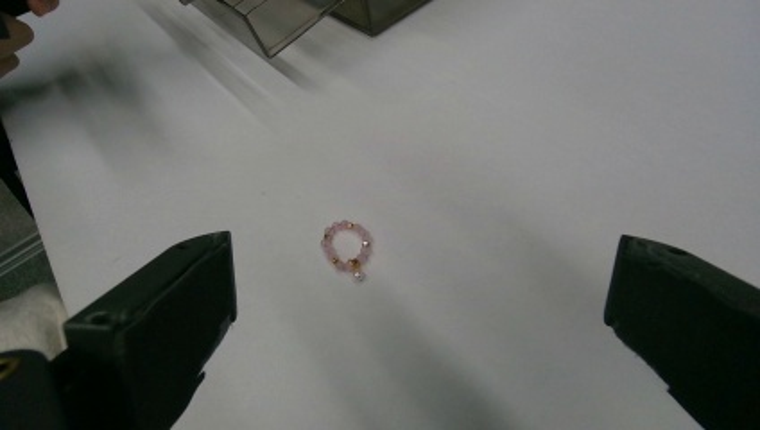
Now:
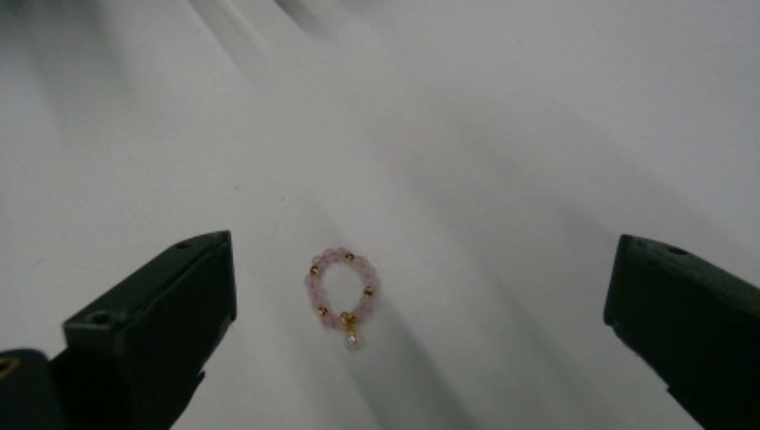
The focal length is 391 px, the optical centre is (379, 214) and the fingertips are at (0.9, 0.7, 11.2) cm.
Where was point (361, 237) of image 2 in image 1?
[358, 212]
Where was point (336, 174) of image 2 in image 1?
[336, 176]
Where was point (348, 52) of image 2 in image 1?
[337, 99]
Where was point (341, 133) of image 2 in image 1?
[338, 151]
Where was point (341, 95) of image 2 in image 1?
[335, 127]
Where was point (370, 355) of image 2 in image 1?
[370, 287]
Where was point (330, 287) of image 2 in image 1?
[338, 246]
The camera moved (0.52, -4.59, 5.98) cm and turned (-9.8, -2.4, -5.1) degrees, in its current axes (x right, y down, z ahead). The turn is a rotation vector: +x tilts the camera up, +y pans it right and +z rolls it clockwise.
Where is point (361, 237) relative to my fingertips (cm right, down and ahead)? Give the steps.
In image 1: (358, 212)
Lens distortion: small
Corrected for the turn = (358, 212) rotated by (9.8, 2.4, 5.1) degrees = (377, 143)
Disparity in y = 143 - 237 = -94 px
Pixels from centre = 143 - 214 = -71 px
Depth = (focal length × move down - pixels from centre × move ahead) / disparity = (391 × (-4.59) - (-71) × 5.98) / (-94) = (-1794.69 - (-424.58)) / (-94) = -1370.11 / (-94) = 14.6 cm
Right of the camera = (x - centre x) × depth / focal length = (361 - 379) × 14.6 / 391 = -0.7 cm
Down from the camera = (y - centre y) × depth / focal length = (237 - 214) × 14.6 / 391 = 0.9 cm
From the fingertips = (right, down, depth) - fingertips = (-0.7, 0.9, 14.6) - (0.9, 0.7, 11.2) = (-1.6, 0.2, 3.4) cm
Between the fingers? no
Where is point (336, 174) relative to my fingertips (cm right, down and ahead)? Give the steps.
In image 1: (336, 176)
Lens distortion: small
Corrected for the turn = (336, 176) rotated by (9.8, 2.4, 5.1) degrees = (358, 104)
Disparity in y = 104 - 174 = -70 px
Pixels from centre = 104 - 214 = -110 px
Depth = (focal length × move down - pixels from centre × move ahead) / disparity = (391 × (-4.59) - (-110) × 5.98) / (-70) = (-1794.69 - (-657.8)) / (-70) = -1136.89 / (-70) = 16.2 cm
Right of the camera = (x - centre x) × depth / focal length = (336 - 379) × 16.2 / 391 = -1.8 cm
Down from the camera = (y - centre y) × depth / focal length = (174 - 214) × 16.2 / 391 = -1.7 cm
From the fingertips = (right, down, depth) - fingertips = (-1.8, -1.7, 16.2) - (0.9, 0.7, 11.2) = (-2.7, -2.4, 5.0) cm
Between the fingers? no
